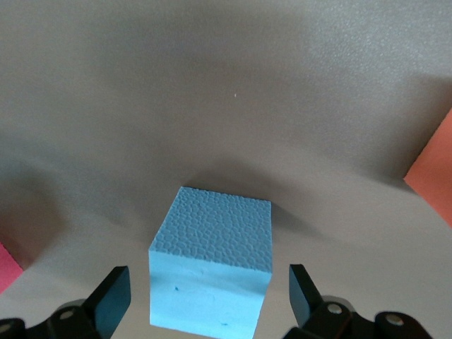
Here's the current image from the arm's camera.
relative position of the light blue block at (212, 265) wrt fingertips in gripper coords
[cm] Leave out the unit. Count left and up and forward as positive.
=> (-0.3, 1.7, -2.9)
